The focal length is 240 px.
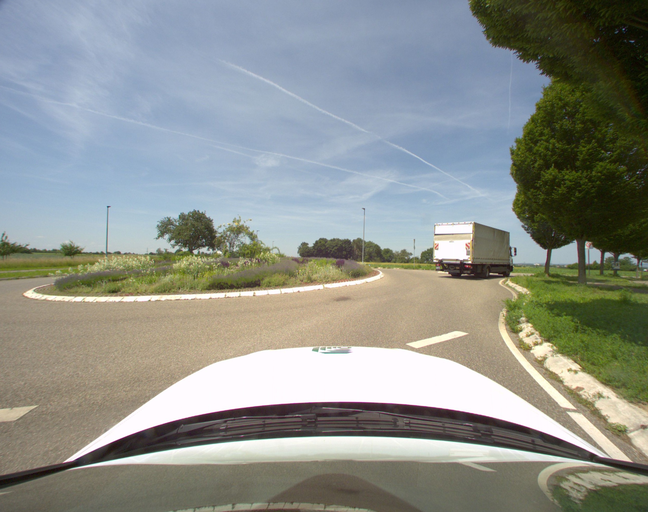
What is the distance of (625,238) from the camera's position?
19.7 m

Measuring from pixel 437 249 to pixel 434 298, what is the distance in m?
8.82

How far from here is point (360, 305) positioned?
7.32 meters

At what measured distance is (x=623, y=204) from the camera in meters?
8.59

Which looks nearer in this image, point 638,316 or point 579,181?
point 638,316

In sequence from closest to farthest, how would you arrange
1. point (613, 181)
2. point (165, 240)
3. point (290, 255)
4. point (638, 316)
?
1. point (638, 316)
2. point (613, 181)
3. point (290, 255)
4. point (165, 240)

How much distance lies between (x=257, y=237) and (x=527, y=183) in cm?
1674

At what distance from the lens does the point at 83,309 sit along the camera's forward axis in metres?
7.22

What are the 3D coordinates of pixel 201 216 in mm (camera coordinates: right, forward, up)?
(-29269, 56063, 8628)

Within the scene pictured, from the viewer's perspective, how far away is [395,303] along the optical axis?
7.63 metres

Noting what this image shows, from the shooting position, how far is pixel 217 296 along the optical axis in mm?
8833

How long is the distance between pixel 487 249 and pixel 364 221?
62.4 feet

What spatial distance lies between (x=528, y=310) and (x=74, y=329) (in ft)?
32.0

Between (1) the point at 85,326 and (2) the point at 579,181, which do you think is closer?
(1) the point at 85,326

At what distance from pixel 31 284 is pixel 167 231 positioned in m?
40.8

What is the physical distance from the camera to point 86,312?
685 cm

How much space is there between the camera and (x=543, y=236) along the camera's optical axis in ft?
54.9

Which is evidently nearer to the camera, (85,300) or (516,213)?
(85,300)

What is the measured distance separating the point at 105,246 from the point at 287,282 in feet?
118

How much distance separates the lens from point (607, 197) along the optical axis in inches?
382

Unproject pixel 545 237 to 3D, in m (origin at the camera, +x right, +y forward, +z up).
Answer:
(14.84, 16.55, 1.12)

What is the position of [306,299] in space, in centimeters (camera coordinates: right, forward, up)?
(-77, 838, -152)

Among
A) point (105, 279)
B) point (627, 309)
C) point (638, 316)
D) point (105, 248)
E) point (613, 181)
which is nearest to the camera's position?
point (638, 316)
